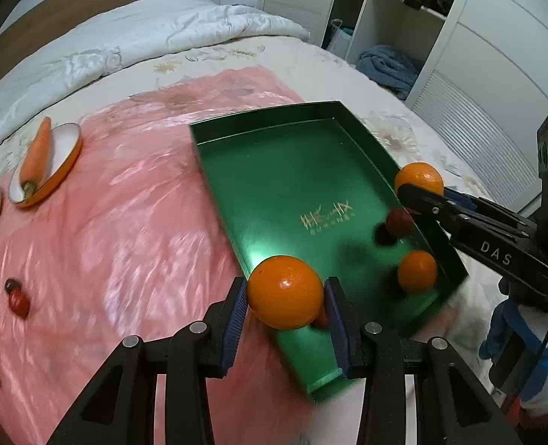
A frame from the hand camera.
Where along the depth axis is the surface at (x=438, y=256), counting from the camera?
22.7 cm
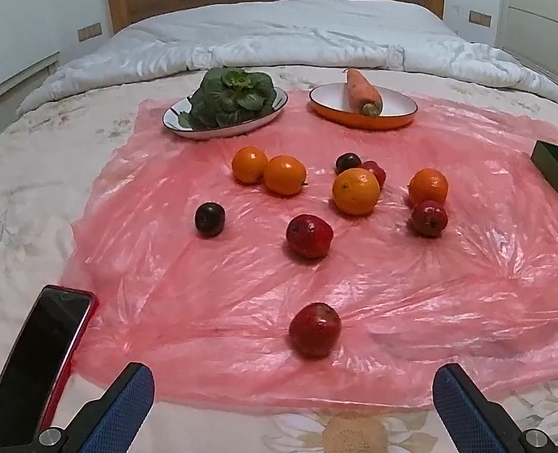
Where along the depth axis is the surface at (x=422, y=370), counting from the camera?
17.8 cm
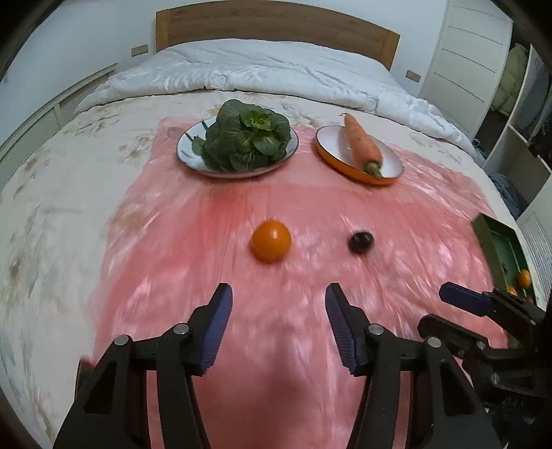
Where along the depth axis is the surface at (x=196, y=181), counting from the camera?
26.2 cm
